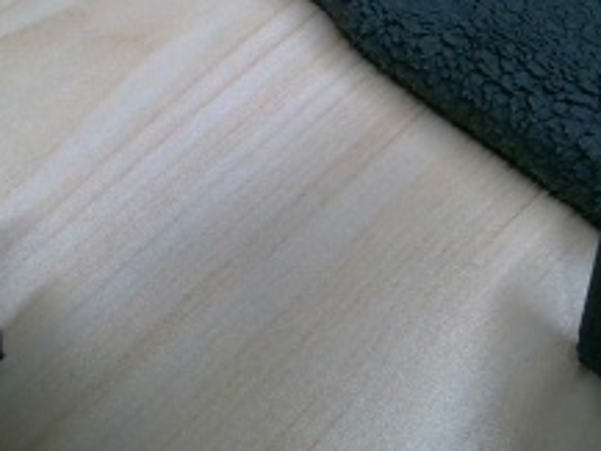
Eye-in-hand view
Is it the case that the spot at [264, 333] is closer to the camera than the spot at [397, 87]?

Yes

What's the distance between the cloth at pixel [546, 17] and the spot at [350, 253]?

~64 mm

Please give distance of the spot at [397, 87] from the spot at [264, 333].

~56 mm

